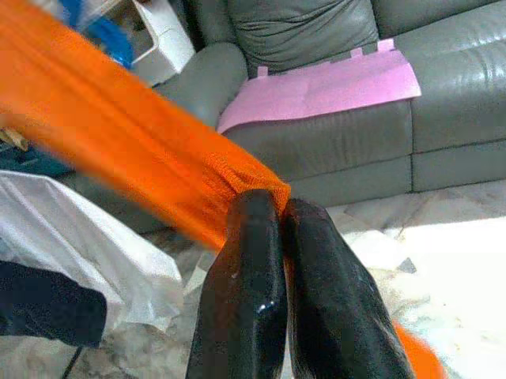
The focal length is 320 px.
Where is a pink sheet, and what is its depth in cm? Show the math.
Location: (332, 83)
Endpoints: (232, 101), (410, 66)
Apparent size = √((410 - 232)² + (101 - 66)²) = 181 px
Physical size ≈ 50.2 cm
Depth = focal length × physical size / apparent size = 320 × 50.2 / 181 = 88.8 cm
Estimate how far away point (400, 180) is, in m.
0.981
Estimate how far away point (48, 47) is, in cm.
12.6
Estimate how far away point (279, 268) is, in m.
0.064
